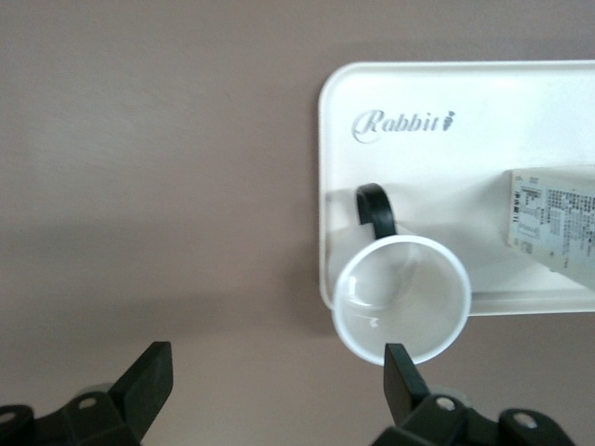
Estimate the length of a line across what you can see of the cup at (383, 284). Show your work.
Actual size ≈ 11.7 cm
Opposite edges: (338, 243), (449, 345)
Size in pixels = √((449 - 338)² + (345 - 243)²) = 151 px
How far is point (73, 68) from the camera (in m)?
0.294
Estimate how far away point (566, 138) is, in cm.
31.3
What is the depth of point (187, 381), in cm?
34.9
